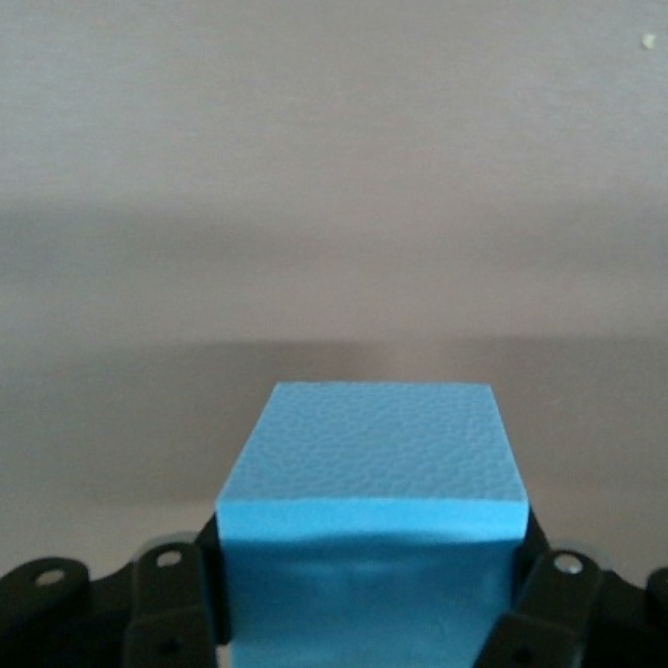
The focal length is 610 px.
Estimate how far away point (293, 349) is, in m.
0.261
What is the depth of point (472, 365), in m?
0.266
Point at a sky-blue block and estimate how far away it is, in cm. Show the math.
Pixel: (374, 506)
Edges: (219, 524), (525, 524)
Apparent span = 525 - 219 = 306 px
True span: about 6.2 cm
Distance = focal length * true span / apparent span = 610 * 6.2 / 306 = 12.4 cm
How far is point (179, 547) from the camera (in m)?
0.117
